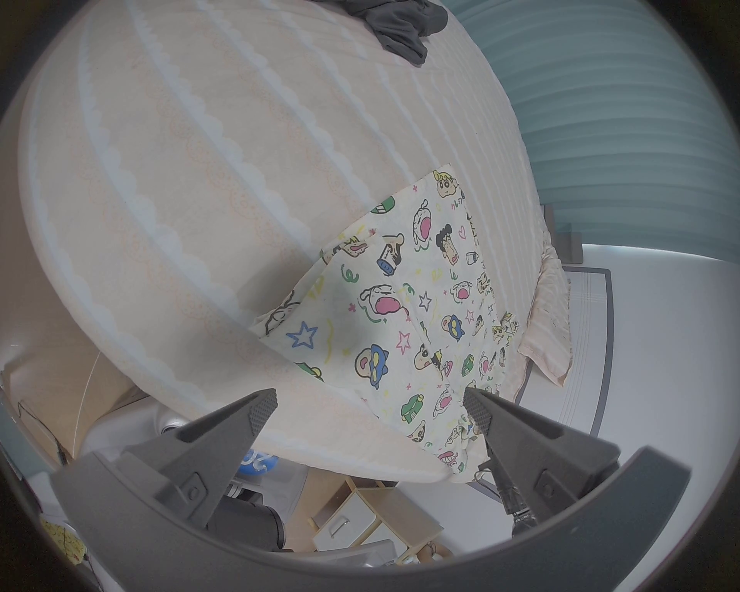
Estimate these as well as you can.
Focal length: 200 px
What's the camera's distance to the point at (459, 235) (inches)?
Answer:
11.6
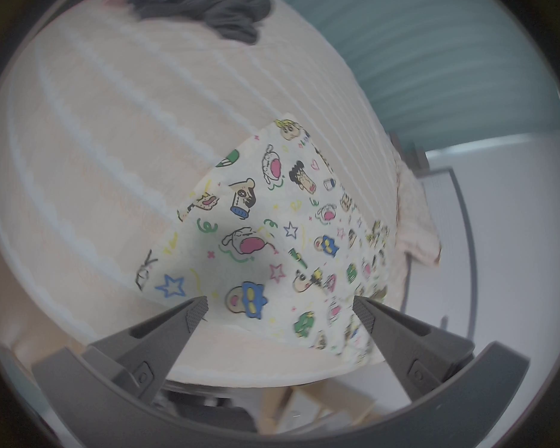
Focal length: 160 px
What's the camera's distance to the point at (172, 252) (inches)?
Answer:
4.9
